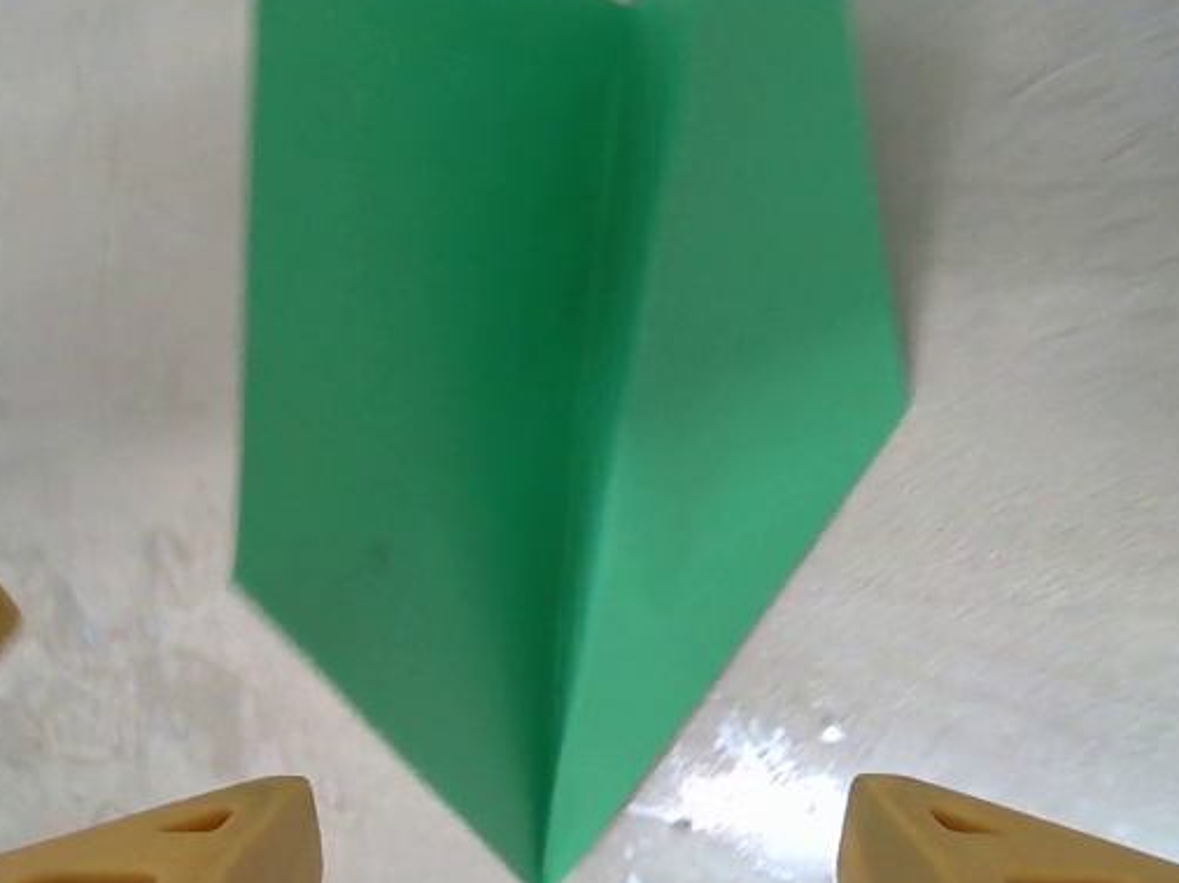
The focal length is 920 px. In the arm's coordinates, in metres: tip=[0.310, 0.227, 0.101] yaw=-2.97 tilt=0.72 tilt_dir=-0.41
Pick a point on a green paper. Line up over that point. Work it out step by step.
Green paper: pixel (572, 378)
Going straight down, the gripper lands at: (877, 637)
Offset right in the picture: about -0.043 m
Offset up in the picture: about 0.046 m
Picture right, in the arm's axes = (cos(yaw), sin(yaw)) = (cos(-2.97), sin(-2.97)) = (-0.985, -0.171)
Picture up, in the arm's axes = (-sin(yaw), cos(yaw)) = (0.171, -0.985)
Move = offset right * picture right + offset up * picture up = -0.043 * (-0.985, -0.171) + 0.046 * (0.171, -0.985) = (0.050, -0.038) m
Target = tip + move = (0.310, 0.227) + (0.050, -0.038) = (0.360, 0.189) m
Length of the move = sqrt(0.050^2 + (-0.038)^2) = 0.063 m
Already lined up (within 0.02 m)? 0.063 >= 0.02, so no
